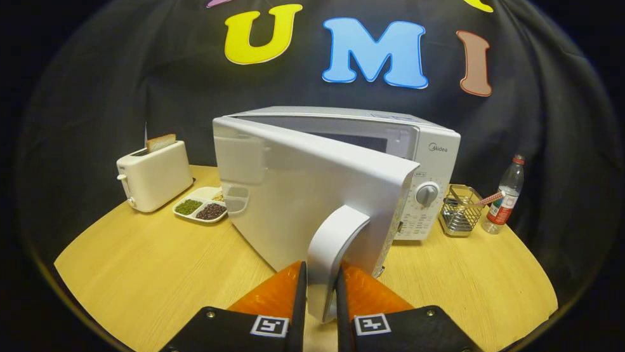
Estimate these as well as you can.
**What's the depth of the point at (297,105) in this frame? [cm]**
Approx. 68.3 cm

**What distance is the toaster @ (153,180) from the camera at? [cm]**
Approx. 43.6 cm

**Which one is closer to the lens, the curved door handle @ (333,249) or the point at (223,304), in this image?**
The curved door handle @ (333,249)

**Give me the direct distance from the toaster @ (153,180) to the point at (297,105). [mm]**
Approx. 531 mm

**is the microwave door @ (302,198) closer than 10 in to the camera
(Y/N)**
Y

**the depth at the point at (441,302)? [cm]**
Approx. 20.3 cm

